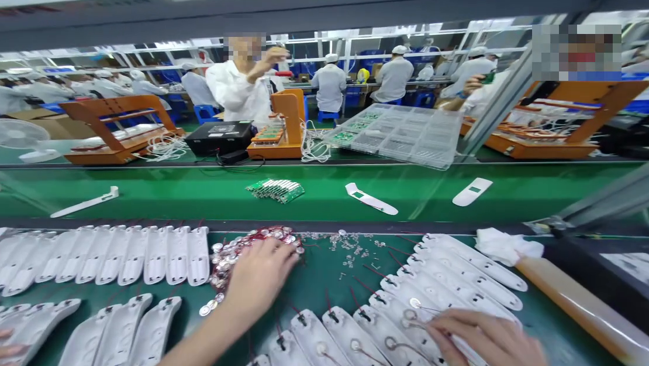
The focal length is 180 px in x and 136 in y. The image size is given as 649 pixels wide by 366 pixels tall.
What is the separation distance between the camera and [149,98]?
2.406ft

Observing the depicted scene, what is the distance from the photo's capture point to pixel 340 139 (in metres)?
0.61

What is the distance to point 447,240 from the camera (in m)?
0.38

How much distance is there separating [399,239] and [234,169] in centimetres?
58.8

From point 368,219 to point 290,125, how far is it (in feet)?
1.57

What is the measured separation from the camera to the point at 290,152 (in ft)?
2.15

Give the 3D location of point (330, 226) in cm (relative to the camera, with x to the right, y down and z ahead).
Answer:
(1.2, 12.8, 41.3)

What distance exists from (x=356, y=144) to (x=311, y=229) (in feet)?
1.19

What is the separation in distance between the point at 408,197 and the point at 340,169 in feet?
1.08

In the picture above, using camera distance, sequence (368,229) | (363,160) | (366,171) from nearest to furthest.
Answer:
1. (368,229)
2. (363,160)
3. (366,171)

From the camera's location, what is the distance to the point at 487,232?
389 mm

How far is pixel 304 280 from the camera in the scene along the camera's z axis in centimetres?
31.5

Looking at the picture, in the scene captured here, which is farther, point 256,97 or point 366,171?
point 256,97

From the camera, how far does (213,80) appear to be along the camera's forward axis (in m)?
0.81

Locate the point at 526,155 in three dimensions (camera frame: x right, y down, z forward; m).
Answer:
(0.672, -0.124, 0.661)

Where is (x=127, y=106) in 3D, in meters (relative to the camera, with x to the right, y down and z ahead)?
(-0.842, -0.433, 0.683)

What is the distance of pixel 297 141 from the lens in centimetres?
64.2

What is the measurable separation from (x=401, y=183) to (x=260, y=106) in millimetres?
989

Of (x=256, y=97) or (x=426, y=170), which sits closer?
(x=426, y=170)

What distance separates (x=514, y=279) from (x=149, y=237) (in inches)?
26.60

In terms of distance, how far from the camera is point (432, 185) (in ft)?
2.31

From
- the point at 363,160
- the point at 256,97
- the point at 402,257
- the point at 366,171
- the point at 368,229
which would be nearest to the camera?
the point at 402,257
